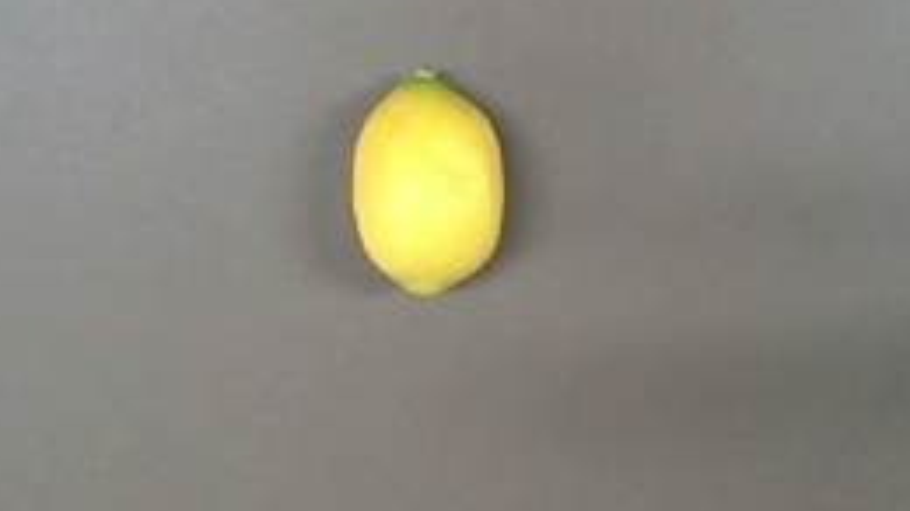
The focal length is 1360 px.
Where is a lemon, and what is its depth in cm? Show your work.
Pixel: (425, 173)
Endpoints: (428, 71), (428, 295)
Apparent size = 295 - 71 = 224 px
Physical size ≈ 9.3 cm
Depth = focal length * physical size / apparent size = 1360 * 9.3 / 224 = 56.5 cm
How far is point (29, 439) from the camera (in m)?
0.603
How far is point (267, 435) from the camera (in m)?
0.605
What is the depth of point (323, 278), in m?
0.602
